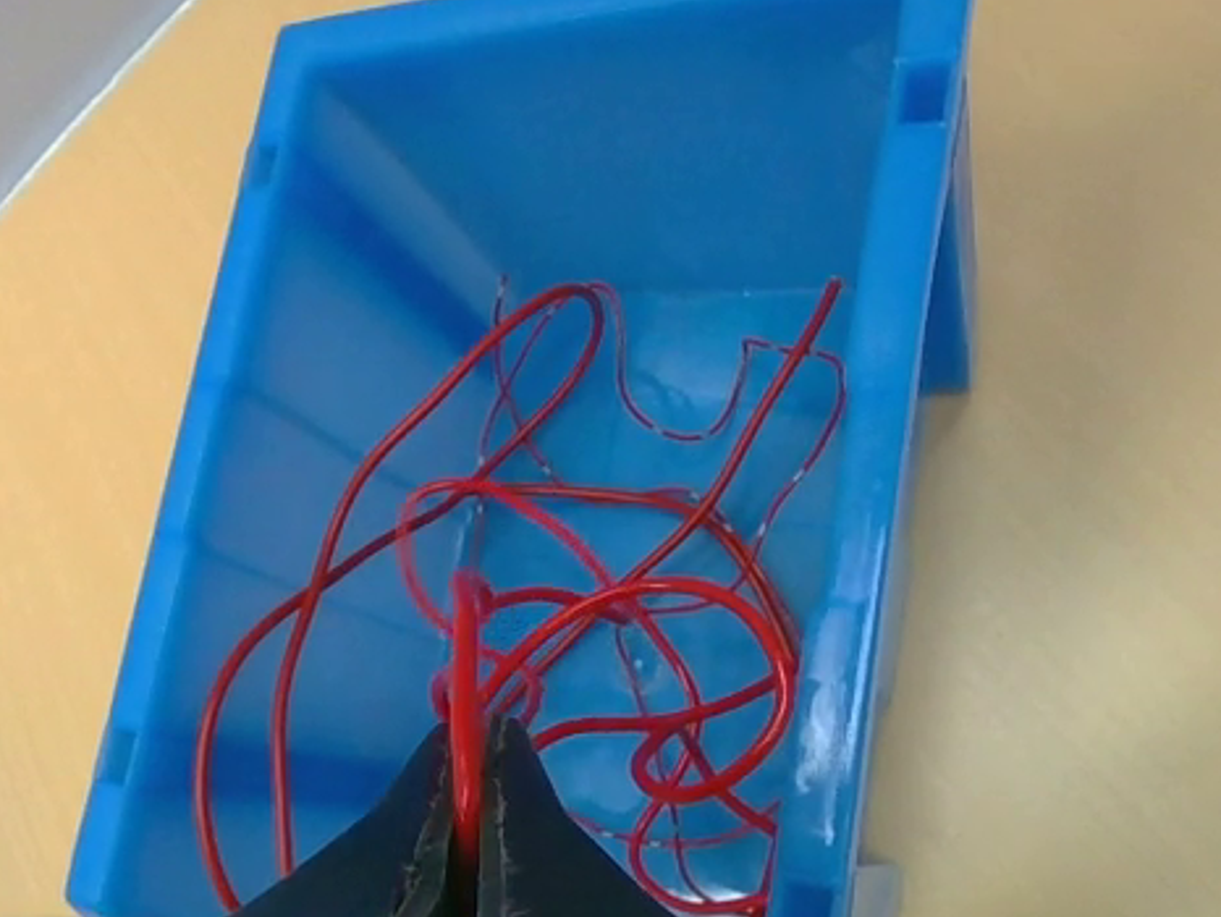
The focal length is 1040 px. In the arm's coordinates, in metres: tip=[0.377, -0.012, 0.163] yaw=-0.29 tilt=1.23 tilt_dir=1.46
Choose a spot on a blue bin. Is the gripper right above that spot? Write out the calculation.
Blue bin: at (711, 148)
Where the gripper would land: (734, 832)
Gap right in the image ≈ 0.026 m (measured parallel to the ground, though from here the point appears left of the landing spot)
Gap up in the image ≈ 0.143 m
Image right, in the arm's axes = (cos(yaw), sin(yaw)) = (cos(-0.29), sin(-0.29)) = (0.958, -0.286)
Image up, in the arm's axes = (-sin(yaw), cos(yaw)) = (0.286, 0.958)
Move = gap right × image right + gap up × image up = 0.026 × (0.958, -0.286) + 0.143 × (0.286, 0.958) = (0.066, 0.130) m
Target = tip + move = (0.377, -0.012) + (0.066, 0.130) = (0.443, 0.118) m
Distance to move = √(0.066² + 0.130²) = 0.146 m
Lined up (within 0.02 m)? 0.146 ≥ 0.02, so no
